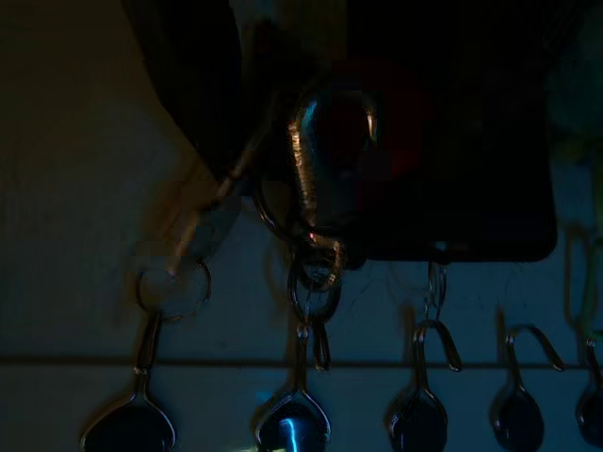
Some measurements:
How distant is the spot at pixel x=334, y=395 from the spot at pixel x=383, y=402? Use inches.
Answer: 0.6 inches.
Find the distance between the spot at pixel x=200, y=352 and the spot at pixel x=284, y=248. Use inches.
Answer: 1.4 inches.
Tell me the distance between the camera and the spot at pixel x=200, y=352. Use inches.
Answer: 3.8 inches.
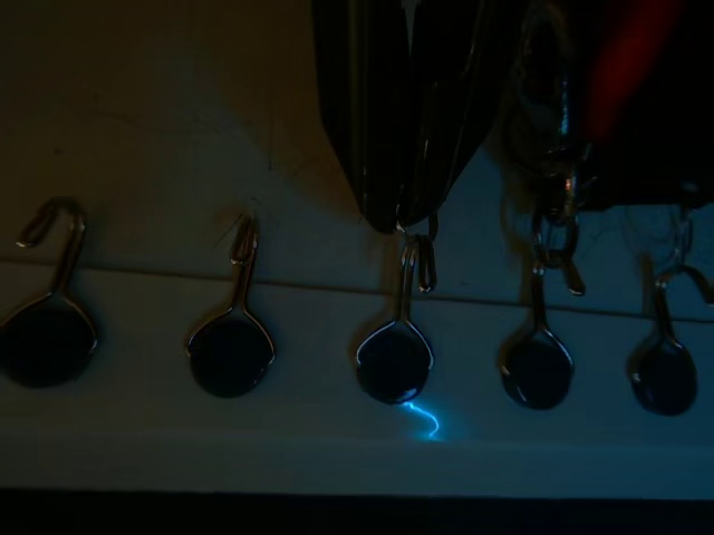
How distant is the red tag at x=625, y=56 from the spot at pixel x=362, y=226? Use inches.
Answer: 2.6 inches.
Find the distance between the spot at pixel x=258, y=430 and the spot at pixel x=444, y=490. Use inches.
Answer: 2.1 inches.
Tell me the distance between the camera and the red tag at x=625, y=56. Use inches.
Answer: 3.5 inches.
